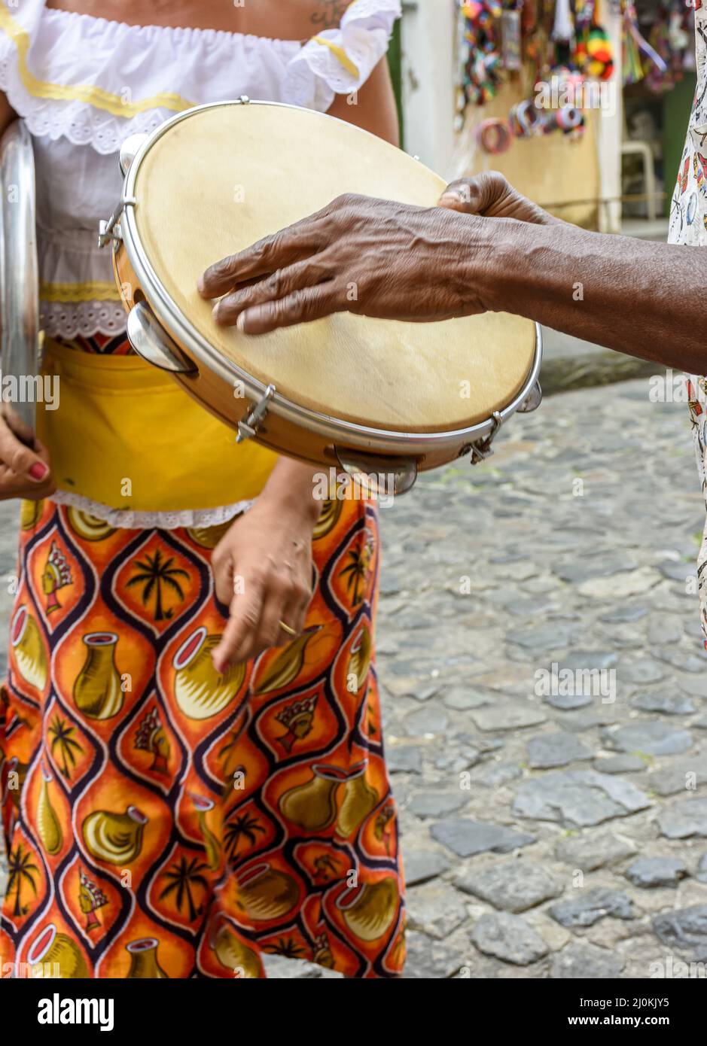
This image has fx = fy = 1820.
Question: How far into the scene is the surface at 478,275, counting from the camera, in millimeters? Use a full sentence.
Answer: The estimated depth of the surface at 478,275 from the camera is 971 mm.

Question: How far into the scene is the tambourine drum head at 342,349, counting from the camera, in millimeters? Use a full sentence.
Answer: The estimated depth of the tambourine drum head at 342,349 from the camera is 1077 mm.

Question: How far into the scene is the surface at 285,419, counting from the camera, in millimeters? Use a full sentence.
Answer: The estimated depth of the surface at 285,419 from the camera is 1031 mm.

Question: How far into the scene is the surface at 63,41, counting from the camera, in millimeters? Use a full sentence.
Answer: The estimated depth of the surface at 63,41 from the camera is 1201 mm.

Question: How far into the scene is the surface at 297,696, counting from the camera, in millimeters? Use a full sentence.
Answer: The estimated depth of the surface at 297,696 from the camera is 1324 mm.

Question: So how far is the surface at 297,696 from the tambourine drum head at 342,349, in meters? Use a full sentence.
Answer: Measured point to point, the surface at 297,696 and the tambourine drum head at 342,349 are 0.339 m apart.

